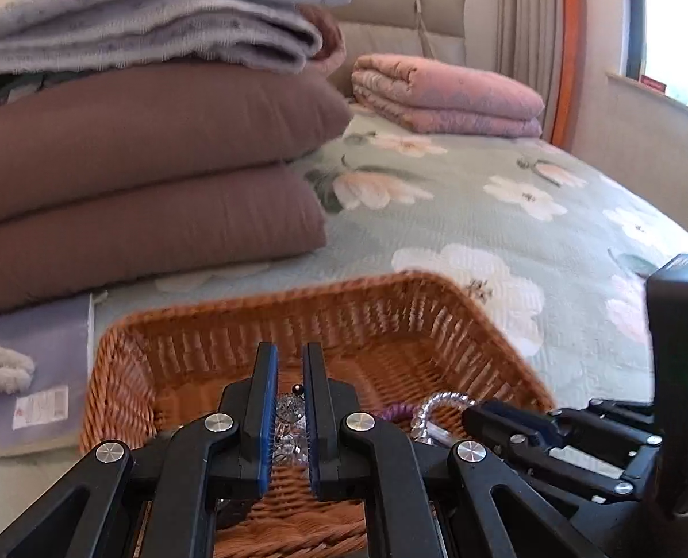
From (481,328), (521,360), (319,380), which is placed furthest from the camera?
(481,328)

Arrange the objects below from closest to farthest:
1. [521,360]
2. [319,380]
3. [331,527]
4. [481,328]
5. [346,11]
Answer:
[319,380]
[331,527]
[521,360]
[481,328]
[346,11]

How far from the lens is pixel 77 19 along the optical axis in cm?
23.3

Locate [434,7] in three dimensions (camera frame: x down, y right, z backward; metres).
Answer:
(-1.266, 0.488, -1.286)

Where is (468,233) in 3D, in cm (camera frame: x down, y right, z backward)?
(-6.5, 18.7, -50.4)

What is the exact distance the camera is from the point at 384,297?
0.30 m

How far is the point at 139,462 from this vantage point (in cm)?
6.1

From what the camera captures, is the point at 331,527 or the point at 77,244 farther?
the point at 77,244

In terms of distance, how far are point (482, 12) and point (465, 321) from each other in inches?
83.62

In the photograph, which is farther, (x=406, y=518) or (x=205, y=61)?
(x=205, y=61)

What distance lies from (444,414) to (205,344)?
188 mm

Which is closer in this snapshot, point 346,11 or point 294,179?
point 294,179

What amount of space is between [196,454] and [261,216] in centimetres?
33.1

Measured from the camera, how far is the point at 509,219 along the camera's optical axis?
559mm

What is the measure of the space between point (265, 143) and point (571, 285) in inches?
16.99

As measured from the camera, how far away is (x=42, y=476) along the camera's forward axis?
0.16 meters

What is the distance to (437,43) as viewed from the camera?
1.38 meters

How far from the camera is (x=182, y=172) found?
0.33 m

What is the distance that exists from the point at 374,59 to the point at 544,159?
66.8 centimetres

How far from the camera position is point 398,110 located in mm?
1027

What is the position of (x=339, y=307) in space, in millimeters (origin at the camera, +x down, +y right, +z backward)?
(23, -4, -286)

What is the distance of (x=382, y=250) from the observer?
17.80 inches

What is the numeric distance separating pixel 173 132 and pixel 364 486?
33.9 centimetres
